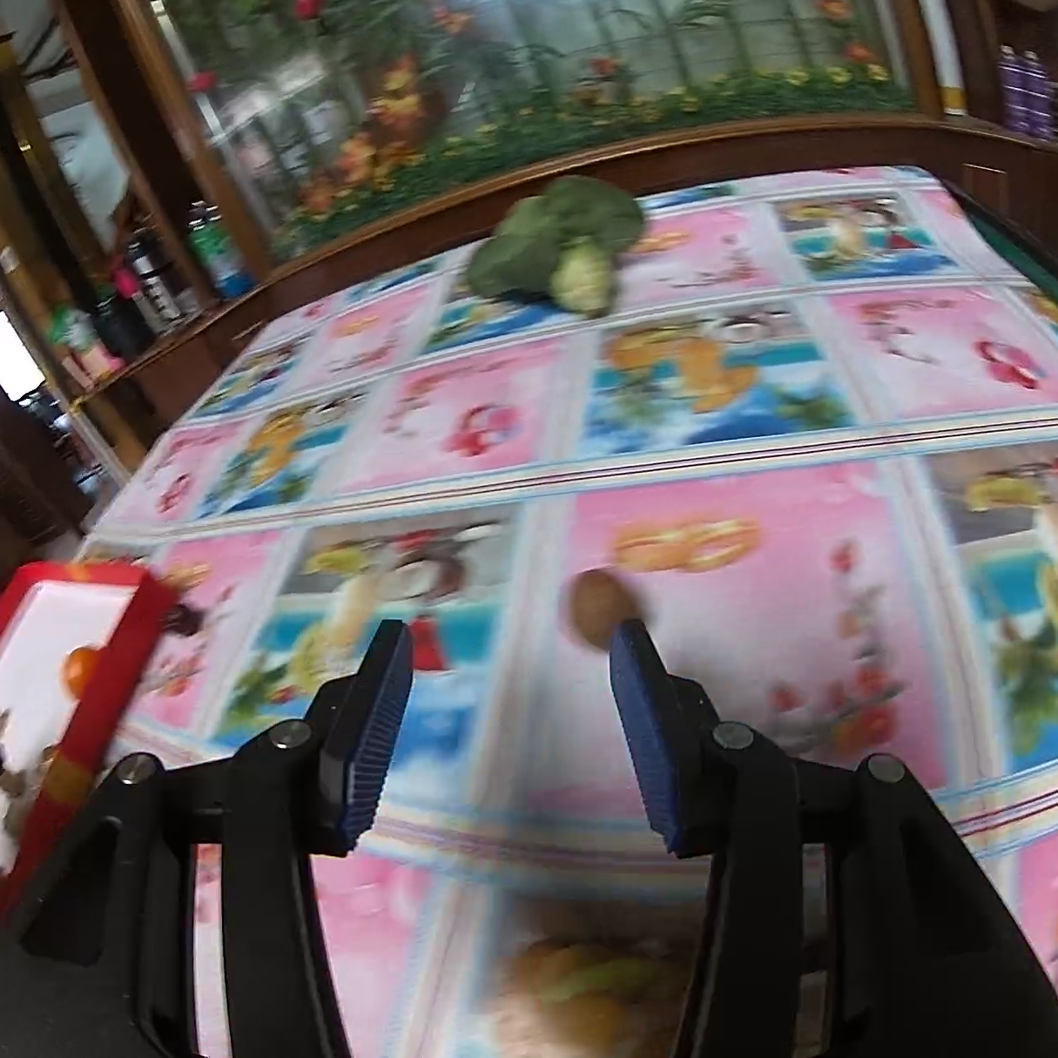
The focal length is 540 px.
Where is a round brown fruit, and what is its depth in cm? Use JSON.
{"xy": [598, 600], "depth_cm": 15.3}
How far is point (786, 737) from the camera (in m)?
0.123
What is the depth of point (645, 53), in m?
0.844
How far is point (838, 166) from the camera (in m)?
0.828
